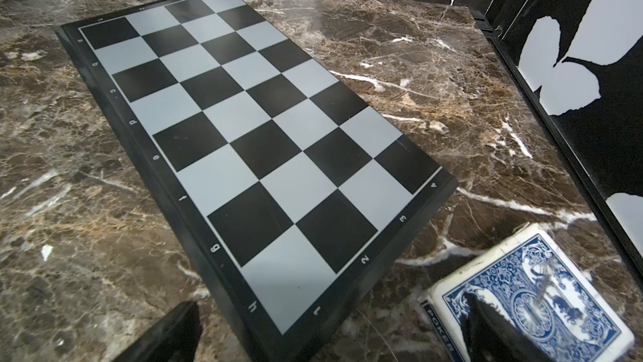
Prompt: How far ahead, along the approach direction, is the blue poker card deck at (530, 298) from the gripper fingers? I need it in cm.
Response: Looks like 3.7 cm.

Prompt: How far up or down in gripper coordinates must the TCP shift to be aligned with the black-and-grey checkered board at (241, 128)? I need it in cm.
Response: It's 2.7 cm up in the gripper's frame.

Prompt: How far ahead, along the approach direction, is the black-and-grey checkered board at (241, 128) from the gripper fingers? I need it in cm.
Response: Looks like 9.8 cm.

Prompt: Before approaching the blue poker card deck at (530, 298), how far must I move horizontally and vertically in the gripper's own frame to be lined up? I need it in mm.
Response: Move 108 mm to the right and 40 mm down.

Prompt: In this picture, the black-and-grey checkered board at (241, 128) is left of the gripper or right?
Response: Left, that's it.

